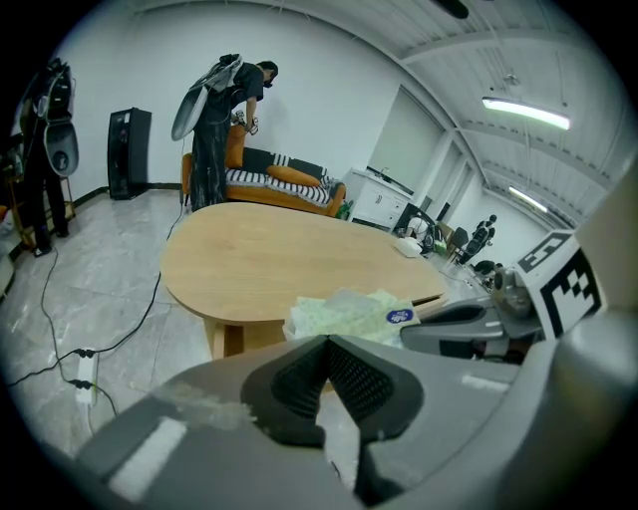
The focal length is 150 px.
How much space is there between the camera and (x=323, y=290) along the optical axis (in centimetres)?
28.6

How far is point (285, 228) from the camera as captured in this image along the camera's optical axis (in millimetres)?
440

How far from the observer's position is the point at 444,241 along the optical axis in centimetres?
156.7

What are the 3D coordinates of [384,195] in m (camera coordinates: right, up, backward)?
(0.873, 0.891, -1.942)

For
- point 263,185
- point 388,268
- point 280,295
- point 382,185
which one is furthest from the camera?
point 382,185

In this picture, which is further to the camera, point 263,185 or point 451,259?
point 451,259

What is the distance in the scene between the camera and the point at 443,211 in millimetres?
3376

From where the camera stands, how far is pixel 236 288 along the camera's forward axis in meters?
0.221

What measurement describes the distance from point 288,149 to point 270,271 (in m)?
1.982

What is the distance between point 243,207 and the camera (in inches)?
18.43

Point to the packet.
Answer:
(343, 313)

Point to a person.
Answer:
(224, 120)

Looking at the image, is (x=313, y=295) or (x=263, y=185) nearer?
(x=313, y=295)

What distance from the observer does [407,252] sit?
607 mm

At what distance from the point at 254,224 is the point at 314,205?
49.78 inches

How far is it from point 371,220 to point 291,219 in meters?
1.912

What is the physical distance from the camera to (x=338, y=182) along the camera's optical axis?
61.55 inches

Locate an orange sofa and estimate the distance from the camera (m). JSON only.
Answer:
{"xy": [283, 179], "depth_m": 1.404}

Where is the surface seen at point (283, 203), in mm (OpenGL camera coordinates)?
(-395, 566, -1463)

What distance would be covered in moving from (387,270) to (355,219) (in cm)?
198.4
